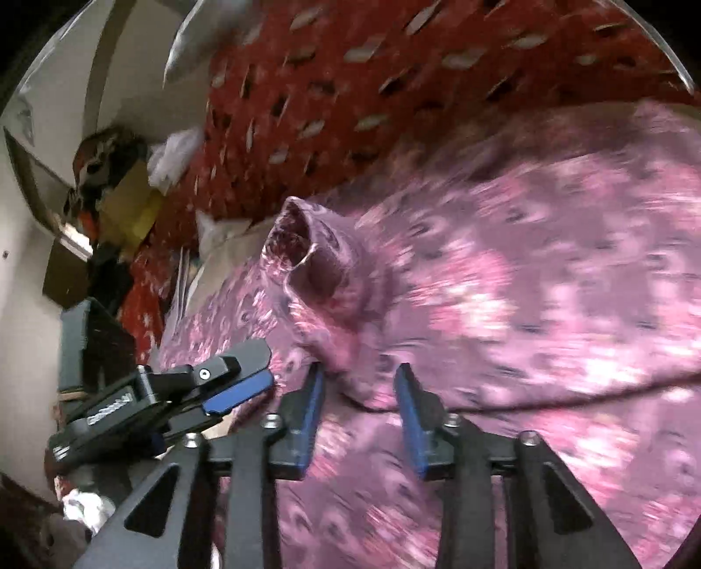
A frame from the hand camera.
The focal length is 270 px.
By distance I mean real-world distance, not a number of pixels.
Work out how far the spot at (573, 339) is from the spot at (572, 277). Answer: About 3.4 cm.
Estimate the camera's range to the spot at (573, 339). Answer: I'd say 9.7 cm.
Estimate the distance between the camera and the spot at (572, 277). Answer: Estimated at 10.9 cm.
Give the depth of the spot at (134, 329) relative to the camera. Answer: Around 64.1 cm.
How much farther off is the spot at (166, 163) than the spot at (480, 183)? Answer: About 28.7 cm further away.
